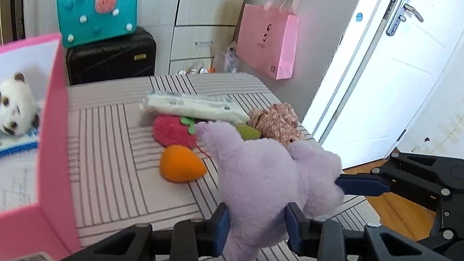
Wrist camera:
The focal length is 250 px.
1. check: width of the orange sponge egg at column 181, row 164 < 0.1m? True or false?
True.
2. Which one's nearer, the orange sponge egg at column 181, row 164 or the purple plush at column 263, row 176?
The purple plush sits closer.
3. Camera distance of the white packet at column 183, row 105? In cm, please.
That's 28.5cm.
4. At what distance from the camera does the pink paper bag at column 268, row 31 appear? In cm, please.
Roughly 88.4cm from the viewpoint.
